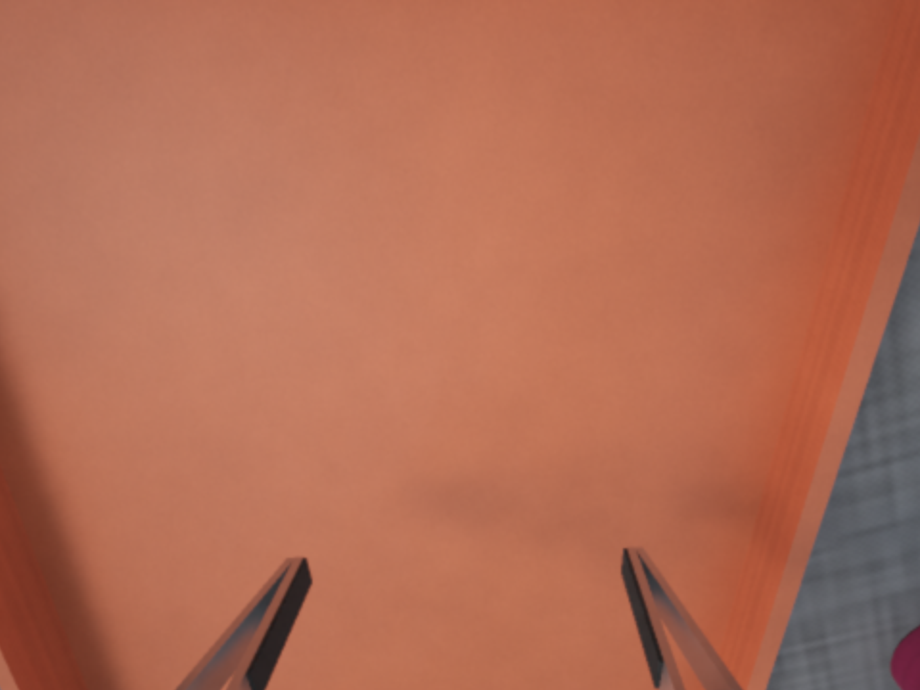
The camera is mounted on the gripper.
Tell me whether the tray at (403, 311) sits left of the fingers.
Yes.
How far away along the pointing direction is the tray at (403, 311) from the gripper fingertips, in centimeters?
2.7 cm.
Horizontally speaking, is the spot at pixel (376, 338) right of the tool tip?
No.
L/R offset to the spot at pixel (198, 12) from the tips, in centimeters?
4.7 cm to the left.
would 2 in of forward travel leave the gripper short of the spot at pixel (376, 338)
No.
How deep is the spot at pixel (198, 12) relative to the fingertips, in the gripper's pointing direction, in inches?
1.2 in.
